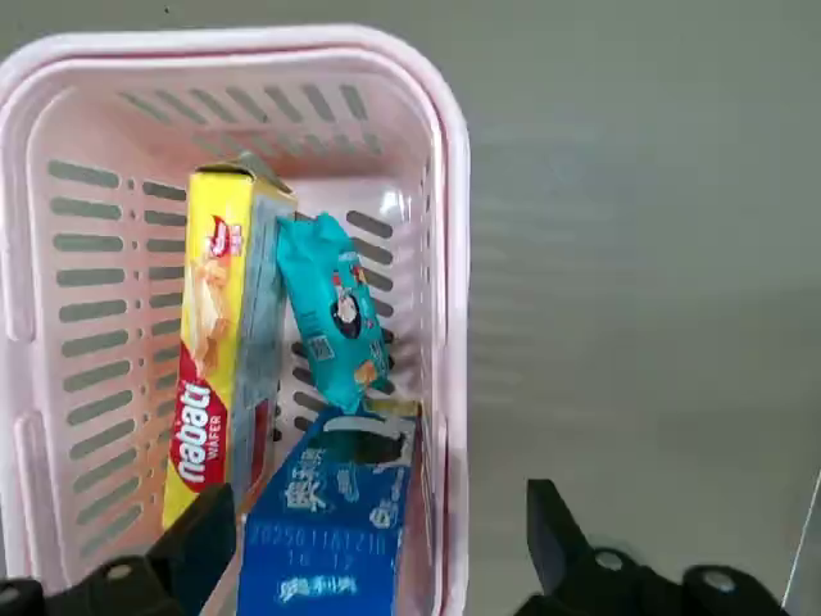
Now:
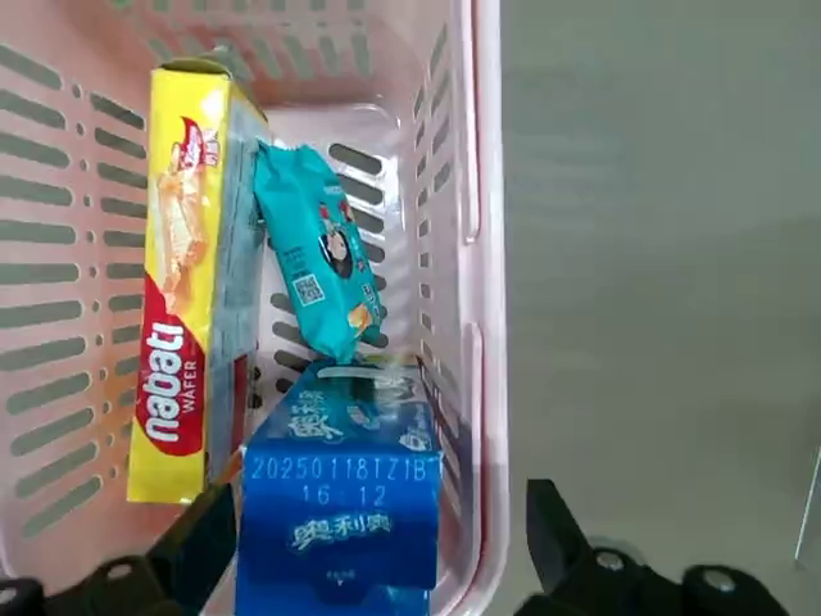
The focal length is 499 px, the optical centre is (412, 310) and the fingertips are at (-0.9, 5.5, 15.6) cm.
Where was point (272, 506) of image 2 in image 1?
[264, 565]
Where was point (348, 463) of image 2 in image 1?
[325, 535]
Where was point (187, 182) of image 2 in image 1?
[215, 269]
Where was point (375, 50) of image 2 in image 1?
[384, 142]
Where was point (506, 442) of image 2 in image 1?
[465, 514]
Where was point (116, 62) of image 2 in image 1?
[164, 156]
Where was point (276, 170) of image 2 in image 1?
[295, 244]
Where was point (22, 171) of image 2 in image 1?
[86, 262]
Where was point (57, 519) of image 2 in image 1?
[106, 542]
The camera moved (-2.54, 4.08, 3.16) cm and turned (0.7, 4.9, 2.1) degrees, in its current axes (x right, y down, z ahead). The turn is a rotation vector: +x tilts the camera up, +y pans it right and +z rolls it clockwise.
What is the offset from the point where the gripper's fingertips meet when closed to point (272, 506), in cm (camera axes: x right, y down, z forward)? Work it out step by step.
In image 1: (264, 565)
Lens distortion: small
With the camera's turn undone = (264, 565) rotated by (-0.7, -4.9, -2.1) degrees = (225, 587)
Shift in y = 587 - 506 = 81 px
Pixels from centre = 587 - 310 = 277 px
Depth = (focal length × move down - pixels from centre × move ahead) / shift = (499 × 4.08 - 277 × 3.16) / 81 = (2035.92 - 875.32) / 81 = 1160.6 / 81 = 14.3 cm
Right of the camera = (x - centre x) × depth / focal length = (272 - 412) × 14.3 / 499 = -4.0 cm
Down from the camera = (y - centre y) × depth / focal length = (506 - 310) × 14.3 / 499 = 5.6 cm
From the fingertips = (right, down, depth) - fingertips = (-4.0, 5.6, 14.3) - (-0.9, 5.5, 15.6) = (-3.1, 0.1, -1.3) cm
Would closing now pinch that exact spot? maybe
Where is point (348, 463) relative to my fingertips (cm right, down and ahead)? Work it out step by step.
In image 1: (325, 535)
Lens distortion: small
With the camera's turn undone = (325, 535) rotated by (-0.7, -4.9, -2.1) degrees = (288, 550)
Shift in y = 550 - 463 = 87 px
Pixels from centre = 550 - 310 = 240 px
Depth = (focal length × move down - pixels from centre × move ahead) / shift = (499 × 4.08 - 240 × 3.16) / 87 = (2035.92 - 758.4) / 87 = 1277.52 / 87 = 14.7 cm
Right of the camera = (x - centre x) × depth / focal length = (348 - 412) × 14.7 / 499 = -1.9 cm
Down from the camera = (y - centre y) × depth / focal length = (463 - 310) × 14.7 / 499 = 4.5 cm
From the fingertips = (right, down, depth) - fingertips = (-1.9, 4.5, 14.7) - (-0.9, 5.5, 15.6) = (-1.0, -1.0, -0.9) cm
Would closing now pinch that exact spot? maybe
